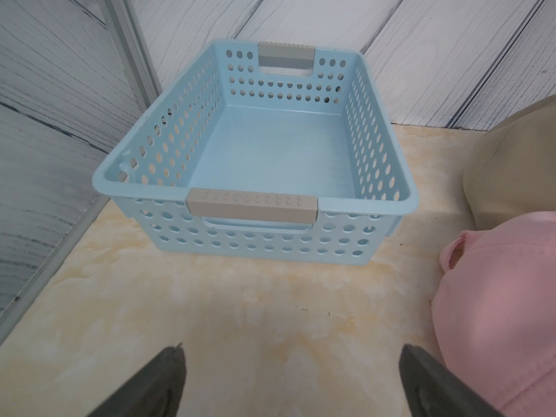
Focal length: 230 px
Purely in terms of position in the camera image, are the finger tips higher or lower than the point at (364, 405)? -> higher
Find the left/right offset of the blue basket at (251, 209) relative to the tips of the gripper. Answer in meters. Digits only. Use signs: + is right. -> -0.021
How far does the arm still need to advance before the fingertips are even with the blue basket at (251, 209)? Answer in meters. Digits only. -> 0.068
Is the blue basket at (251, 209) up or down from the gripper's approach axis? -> up
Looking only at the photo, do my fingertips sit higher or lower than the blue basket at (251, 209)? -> lower
